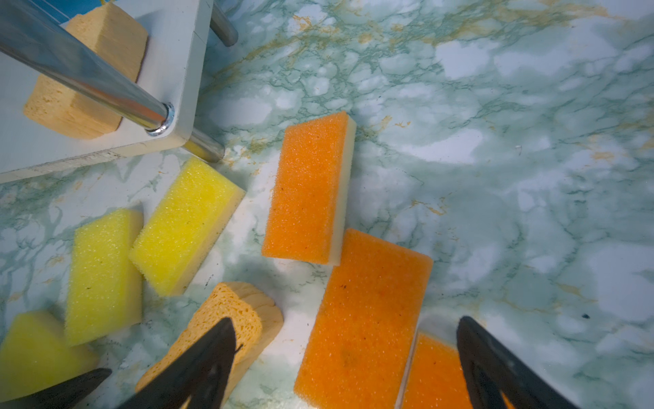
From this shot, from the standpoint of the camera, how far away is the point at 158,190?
272mm

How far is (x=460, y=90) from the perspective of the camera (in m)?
0.208

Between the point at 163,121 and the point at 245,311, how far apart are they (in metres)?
0.164

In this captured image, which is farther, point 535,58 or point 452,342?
point 535,58

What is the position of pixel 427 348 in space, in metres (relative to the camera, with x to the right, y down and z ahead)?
(0.053, 0.091, 0.147)

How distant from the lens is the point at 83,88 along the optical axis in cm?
15.1

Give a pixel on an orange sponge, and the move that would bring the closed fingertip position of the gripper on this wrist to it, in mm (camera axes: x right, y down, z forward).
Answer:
(364, 283), offset (16, 8, 71)

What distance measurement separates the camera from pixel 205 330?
6.97 inches

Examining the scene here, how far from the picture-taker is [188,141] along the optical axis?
221mm

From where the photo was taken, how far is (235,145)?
0.850 feet

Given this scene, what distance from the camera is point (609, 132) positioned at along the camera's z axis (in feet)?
0.558

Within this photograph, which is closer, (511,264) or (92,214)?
(511,264)

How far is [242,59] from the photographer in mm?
293

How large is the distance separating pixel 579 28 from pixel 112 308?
48.2 centimetres

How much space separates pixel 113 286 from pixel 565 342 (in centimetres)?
37.5

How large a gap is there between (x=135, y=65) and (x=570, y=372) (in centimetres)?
41.8

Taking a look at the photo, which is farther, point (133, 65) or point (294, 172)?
point (133, 65)

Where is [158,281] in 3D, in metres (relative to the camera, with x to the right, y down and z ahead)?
(-0.175, 0.073, 0.213)
